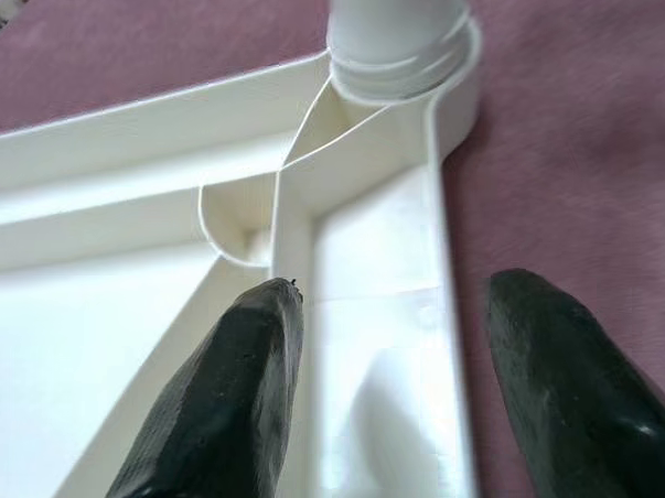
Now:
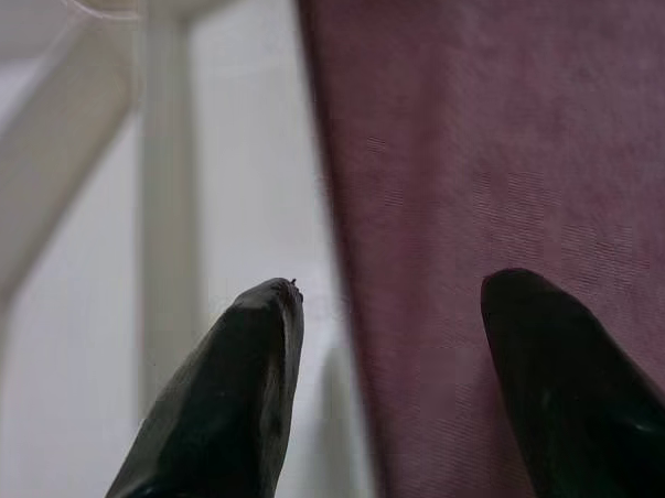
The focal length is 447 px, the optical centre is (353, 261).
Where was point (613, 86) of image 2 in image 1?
out of view
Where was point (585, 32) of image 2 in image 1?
out of view
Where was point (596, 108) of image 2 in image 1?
out of view
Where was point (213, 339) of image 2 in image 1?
on the gripper
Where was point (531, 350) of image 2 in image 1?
on the gripper
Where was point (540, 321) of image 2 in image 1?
on the gripper
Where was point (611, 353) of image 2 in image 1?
on the gripper
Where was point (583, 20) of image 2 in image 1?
out of view
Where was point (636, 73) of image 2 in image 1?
out of view
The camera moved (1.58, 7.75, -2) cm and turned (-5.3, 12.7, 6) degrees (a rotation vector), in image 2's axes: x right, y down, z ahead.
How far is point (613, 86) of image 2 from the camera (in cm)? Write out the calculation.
In image 1: out of view, so can't triangulate
Estimated depth ≈ 16.1 cm
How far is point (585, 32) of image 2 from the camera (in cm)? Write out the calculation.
In image 1: out of view, so can't triangulate
Estimated depth ≈ 17.1 cm
